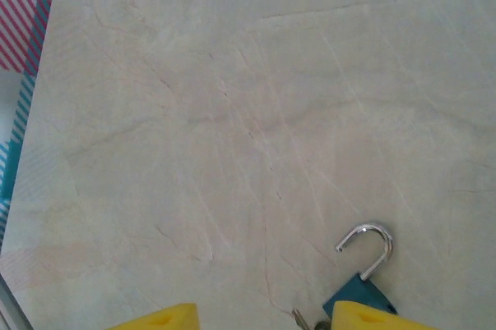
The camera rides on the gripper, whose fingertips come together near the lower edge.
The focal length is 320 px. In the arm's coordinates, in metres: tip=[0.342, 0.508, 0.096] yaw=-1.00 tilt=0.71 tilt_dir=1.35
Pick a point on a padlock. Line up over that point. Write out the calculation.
Padlock: at (360, 291)
Where the gripper would land: (346, 271)
Gap right in the picture ≈ 0.009 m
Gap up in the picture ≈ -0.007 m
Picture right, in the arm's axes = (cos(yaw), sin(yaw)) = (cos(-1.00), sin(-1.00)) = (0.540, -0.841)
Picture up, in the arm's axes = (-sin(yaw), cos(yaw)) = (0.841, 0.540)
Move = gap right × picture right + gap up × picture up = 0.009 × (0.540, -0.841) + (-0.007) × (0.841, 0.540) = (-0.001, -0.011) m
Target = tip + move = (0.342, 0.508) + (-0.001, -0.011) = (0.341, 0.497) m
Length of the move = √((-0.001)² + (-0.011)²) = 0.011 m
Lined up to begin with (within 0.02 m)? 0.011 < 0.02, so yes
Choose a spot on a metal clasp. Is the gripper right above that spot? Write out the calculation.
Metal clasp: at (364, 227)
Where the gripper would land: (346, 271)
Gap right in the picture ≈ 0.010 m
Gap up in the picture ≈ 0.021 m
Picture right, in the arm's axes = (cos(yaw), sin(yaw)) = (cos(-1.00), sin(-1.00)) = (0.540, -0.841)
Picture up, in the arm's axes = (-sin(yaw), cos(yaw)) = (0.841, 0.540)
Move = gap right × picture right + gap up × picture up = 0.010 × (0.540, -0.841) + 0.021 × (0.841, 0.540) = (0.023, 0.003) m
Target = tip + move = (0.342, 0.508) + (0.023, 0.003) = (0.365, 0.511) m
Length of the move = √(0.023² + 0.003²) = 0.023 m
Lined up (within 0.02 m)? 0.023 ≥ 0.02, so no
